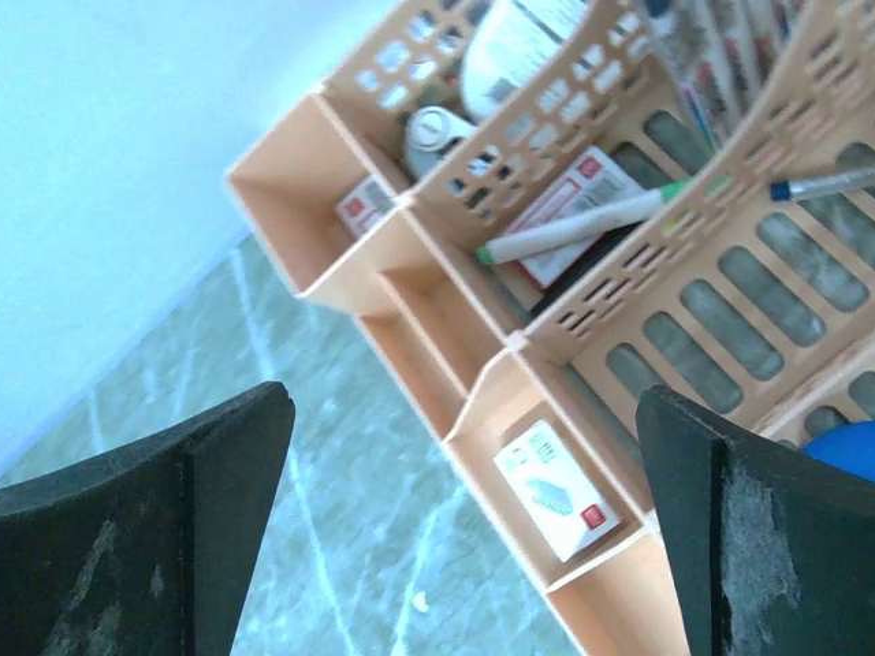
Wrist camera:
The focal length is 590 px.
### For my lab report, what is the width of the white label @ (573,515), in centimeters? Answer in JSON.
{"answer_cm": 3.0}

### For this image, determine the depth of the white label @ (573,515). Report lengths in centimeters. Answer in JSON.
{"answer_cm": 25.3}

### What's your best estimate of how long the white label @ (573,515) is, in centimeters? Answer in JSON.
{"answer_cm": 5.3}

